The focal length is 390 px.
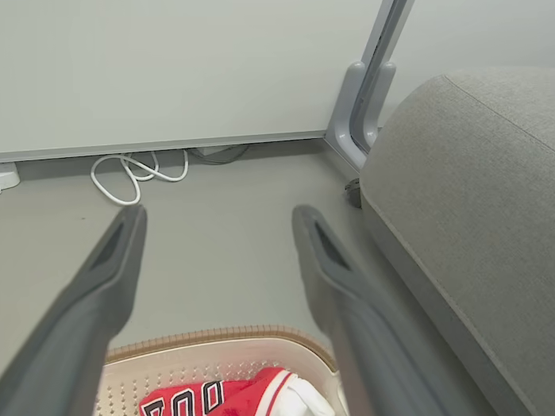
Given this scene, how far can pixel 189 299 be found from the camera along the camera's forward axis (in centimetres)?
58.9

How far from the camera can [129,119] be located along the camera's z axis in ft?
2.23

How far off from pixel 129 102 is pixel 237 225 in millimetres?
298

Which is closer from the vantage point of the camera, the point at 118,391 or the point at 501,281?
the point at 118,391

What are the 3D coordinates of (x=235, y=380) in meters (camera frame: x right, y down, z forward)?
(-0.047, 0.190, 0.429)

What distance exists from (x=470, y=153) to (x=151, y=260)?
1.596 feet

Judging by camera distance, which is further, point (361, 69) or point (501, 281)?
point (361, 69)

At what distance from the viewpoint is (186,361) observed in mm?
392

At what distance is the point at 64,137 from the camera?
65.1cm

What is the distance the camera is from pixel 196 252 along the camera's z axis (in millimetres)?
660

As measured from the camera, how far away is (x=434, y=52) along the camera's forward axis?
2.843ft

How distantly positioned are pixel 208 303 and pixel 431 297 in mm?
322

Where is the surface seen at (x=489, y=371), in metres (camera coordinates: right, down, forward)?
(0.252, 0.196, 0.494)

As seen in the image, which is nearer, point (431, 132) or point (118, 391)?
point (118, 391)

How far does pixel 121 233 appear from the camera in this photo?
0.09 metres

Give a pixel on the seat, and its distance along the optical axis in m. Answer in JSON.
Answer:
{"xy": [519, 233], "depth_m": 0.440}

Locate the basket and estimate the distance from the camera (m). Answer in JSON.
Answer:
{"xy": [200, 360], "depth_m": 0.400}

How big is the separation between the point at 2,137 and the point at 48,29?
21.2cm

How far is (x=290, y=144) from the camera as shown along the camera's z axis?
3.213 feet
